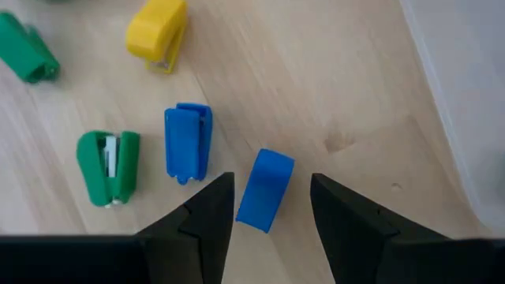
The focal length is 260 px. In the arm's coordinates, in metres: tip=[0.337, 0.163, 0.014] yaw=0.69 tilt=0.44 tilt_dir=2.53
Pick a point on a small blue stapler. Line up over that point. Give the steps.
Small blue stapler: at (265, 188)
Spot straight below the gripper: (277, 184)
Offset right in the image: about -0.005 m
Offset up in the image: about -0.002 m
Image right, in the arm's axes = (cos(yaw), sin(yaw)) = (cos(0.69), sin(0.69)) = (0.771, 0.637)
Image up, in the arm's axes = (-sin(yaw), cos(yaw)) = (-0.637, 0.771)
Move = offset right * image right + offset up * image up = -0.005 * (0.771, 0.637) + (-0.002) * (-0.637, 0.771) = (-0.003, -0.005) m
New position = tip + move = (0.337, 0.163) + (-0.003, -0.005) = (0.334, 0.158) m
Length of the move = sqrt((-0.003)^2 + (-0.005)^2) = 0.006 m
Already lined up (within 0.02 m)? 0.006 < 0.02, so yes
